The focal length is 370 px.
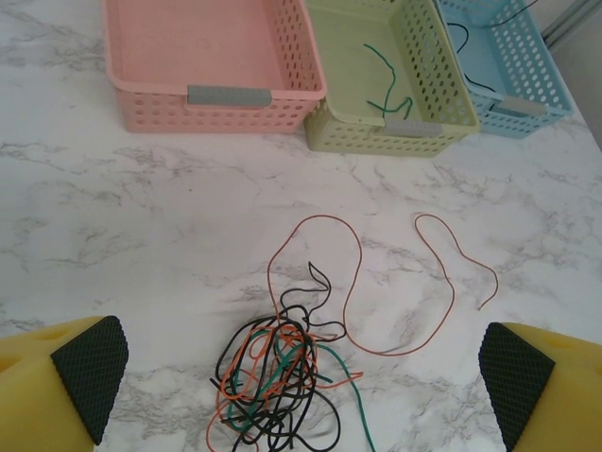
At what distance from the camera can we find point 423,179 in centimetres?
50.2

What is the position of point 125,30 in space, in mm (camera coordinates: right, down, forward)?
(-206, -229, 427)

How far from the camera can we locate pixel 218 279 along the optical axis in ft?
1.174

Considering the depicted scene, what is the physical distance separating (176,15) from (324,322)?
418 millimetres

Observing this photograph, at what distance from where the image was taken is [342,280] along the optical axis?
1.319 feet

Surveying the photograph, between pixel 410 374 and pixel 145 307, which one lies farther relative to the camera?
pixel 410 374

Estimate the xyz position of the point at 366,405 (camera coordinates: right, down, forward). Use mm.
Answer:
(64, 174, 358)

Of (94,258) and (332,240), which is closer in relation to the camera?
(94,258)

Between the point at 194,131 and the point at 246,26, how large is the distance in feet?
0.633

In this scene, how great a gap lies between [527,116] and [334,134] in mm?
328

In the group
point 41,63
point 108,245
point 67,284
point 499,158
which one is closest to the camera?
point 67,284

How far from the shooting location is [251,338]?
0.314 metres

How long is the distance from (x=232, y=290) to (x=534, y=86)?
0.591 meters

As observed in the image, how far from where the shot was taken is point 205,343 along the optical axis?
0.332 metres

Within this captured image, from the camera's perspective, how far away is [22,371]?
66 millimetres

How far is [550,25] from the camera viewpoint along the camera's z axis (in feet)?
2.626

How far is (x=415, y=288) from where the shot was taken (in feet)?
1.409

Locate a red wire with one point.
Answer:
(323, 216)
